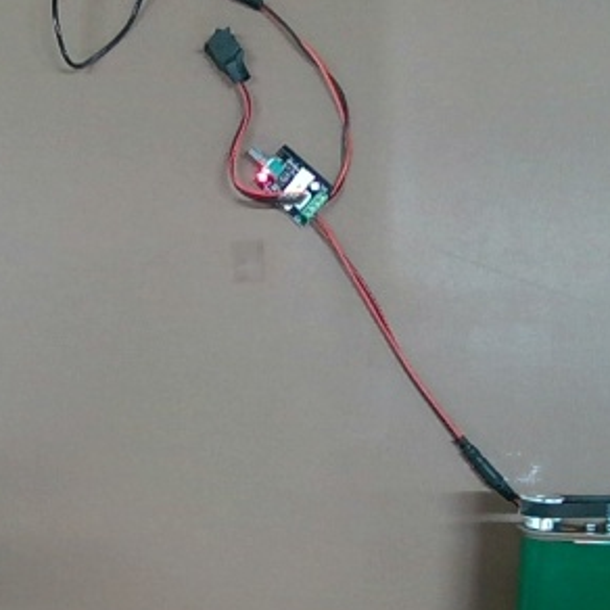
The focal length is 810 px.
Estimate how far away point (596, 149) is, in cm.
57.3
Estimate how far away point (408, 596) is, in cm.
60.2
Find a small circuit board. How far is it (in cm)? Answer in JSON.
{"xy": [285, 174], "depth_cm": 57.0}
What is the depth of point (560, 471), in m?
0.593
